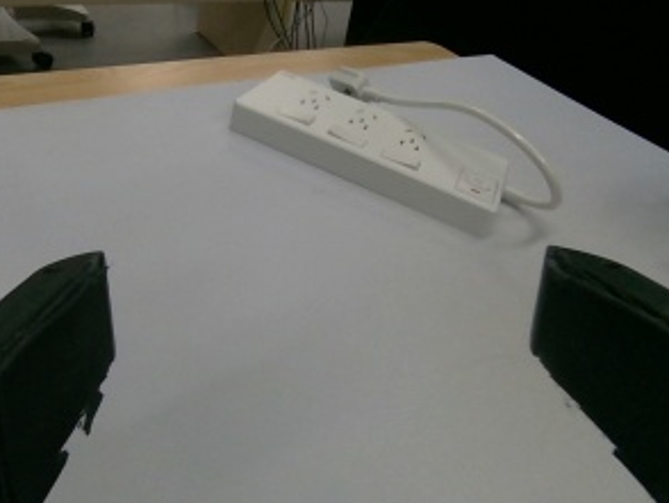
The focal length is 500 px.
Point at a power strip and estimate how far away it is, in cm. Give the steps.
Location: (435, 174)
Edges: (243, 95), (500, 200)
Size in pixels = sqrt((500 - 243)**2 + (200 - 95)**2) = 278 px
Real size ~ 21.1 cm
Depth = focal length * real size / size in pixels = 500 * 21.1 / 278 = 37.9 cm
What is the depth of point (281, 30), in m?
1.707
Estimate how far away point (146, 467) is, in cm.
20.0
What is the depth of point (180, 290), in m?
0.272
